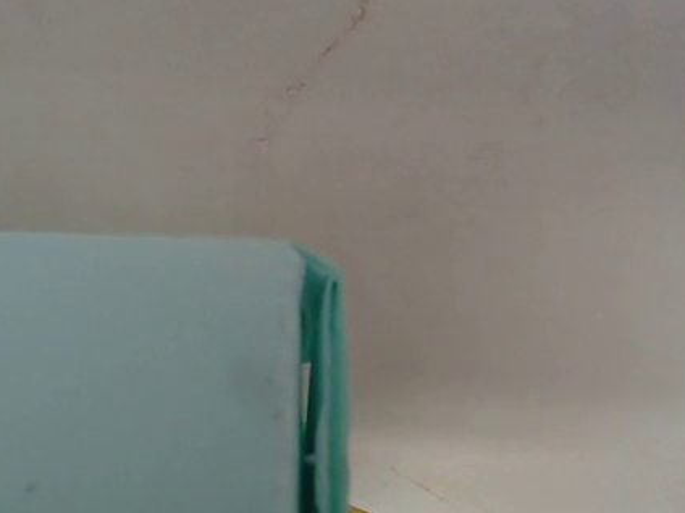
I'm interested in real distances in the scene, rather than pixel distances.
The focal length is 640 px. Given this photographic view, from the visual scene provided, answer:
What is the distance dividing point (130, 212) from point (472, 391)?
80 millimetres

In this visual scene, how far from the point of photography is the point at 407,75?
131 mm

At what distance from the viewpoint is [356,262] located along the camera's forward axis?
13.1 centimetres

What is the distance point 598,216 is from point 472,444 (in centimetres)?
5.4

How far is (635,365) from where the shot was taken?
0.136 metres

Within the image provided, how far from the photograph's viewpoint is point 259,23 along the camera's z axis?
12.9 centimetres

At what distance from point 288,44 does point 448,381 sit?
0.076 metres

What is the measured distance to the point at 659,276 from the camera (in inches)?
5.36

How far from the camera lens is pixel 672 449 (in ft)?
0.448

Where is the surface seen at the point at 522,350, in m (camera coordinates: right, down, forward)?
(0.037, 0.020, 0.134)

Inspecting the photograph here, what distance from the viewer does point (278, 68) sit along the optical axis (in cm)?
12.9

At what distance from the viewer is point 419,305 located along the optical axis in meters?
0.132

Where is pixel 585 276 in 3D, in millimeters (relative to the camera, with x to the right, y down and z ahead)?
(50, 4, 135)

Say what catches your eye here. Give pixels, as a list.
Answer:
- paper box (37, 471)

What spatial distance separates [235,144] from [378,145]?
2.9cm
